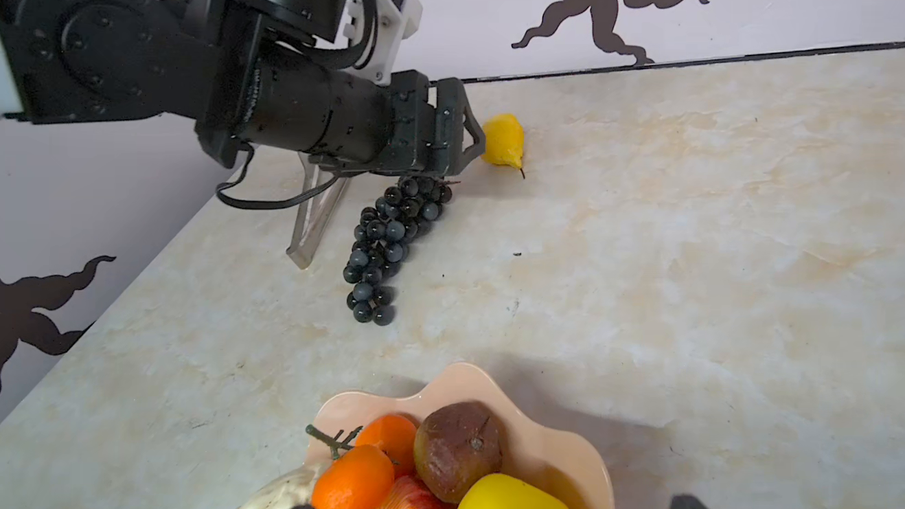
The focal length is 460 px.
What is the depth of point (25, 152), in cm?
57.4
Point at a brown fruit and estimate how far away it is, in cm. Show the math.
Position in the image: (457, 439)
Endpoints: (419, 477), (496, 418)
Apparent span = sqrt((496 - 419)**2 + (477 - 418)**2) = 97 px
Real span ~ 5.3 cm
Depth = focal length * real span / apparent span = 460 * 5.3 / 97 = 25.1 cm
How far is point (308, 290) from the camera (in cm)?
50.0
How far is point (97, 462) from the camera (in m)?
0.438
